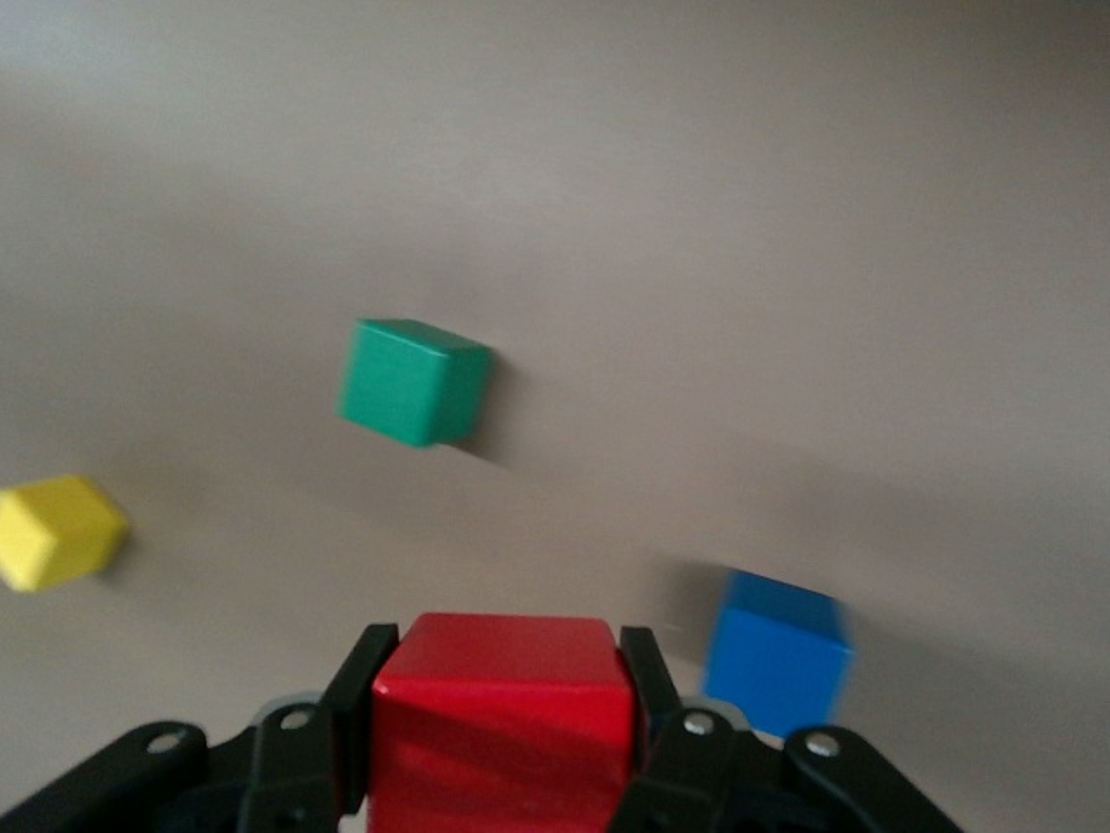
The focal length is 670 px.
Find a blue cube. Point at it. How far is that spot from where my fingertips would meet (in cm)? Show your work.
Where the fingertips would meet: pixel (515, 663), depth ≈ 16.4 cm
Blue cube: pixel (777, 651), depth ≈ 27.0 cm
Ahead = object depth - fingertip depth = 27.0 - 16.4 = 10.6 cm
Right of the fingertips ≈ 9.9 cm
Down from the fingertips ≈ 3.4 cm
Straight-line distance = √(ahead² + right² + down²) = √(10.6² + 9.9² + 3.4²) = 14.9 cm
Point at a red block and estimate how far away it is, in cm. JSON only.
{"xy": [503, 729], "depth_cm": 13.2}
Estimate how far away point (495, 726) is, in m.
0.13
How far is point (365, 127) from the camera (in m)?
0.35
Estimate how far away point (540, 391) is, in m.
0.34
